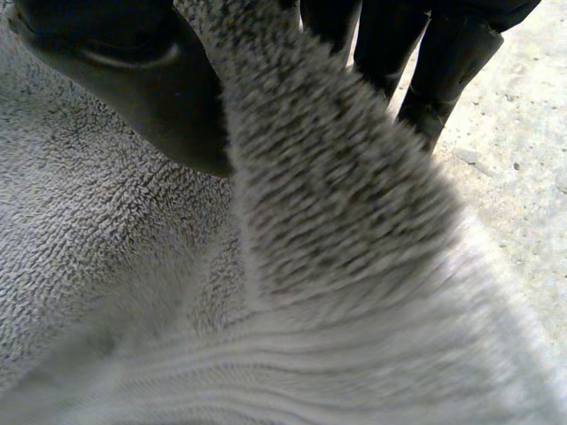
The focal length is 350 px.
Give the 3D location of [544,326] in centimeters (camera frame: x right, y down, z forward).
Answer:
(38.7, 17.1, 50.6)

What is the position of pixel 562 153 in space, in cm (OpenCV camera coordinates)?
(42.9, -8.5, 52.6)

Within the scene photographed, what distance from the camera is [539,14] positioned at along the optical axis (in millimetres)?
554

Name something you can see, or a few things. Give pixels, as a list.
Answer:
- towel (337, 222)

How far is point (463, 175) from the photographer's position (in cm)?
56.2

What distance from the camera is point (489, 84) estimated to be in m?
0.565

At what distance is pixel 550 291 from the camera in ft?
1.685

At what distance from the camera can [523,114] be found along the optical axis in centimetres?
54.6

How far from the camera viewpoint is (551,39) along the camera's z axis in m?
0.545

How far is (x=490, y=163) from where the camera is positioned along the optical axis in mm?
553

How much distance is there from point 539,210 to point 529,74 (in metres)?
0.217

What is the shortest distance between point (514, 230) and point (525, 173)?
3.60 inches

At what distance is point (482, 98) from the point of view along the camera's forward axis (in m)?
0.566

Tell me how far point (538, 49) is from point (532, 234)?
29.5 cm

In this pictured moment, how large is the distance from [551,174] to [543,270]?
0.146 meters
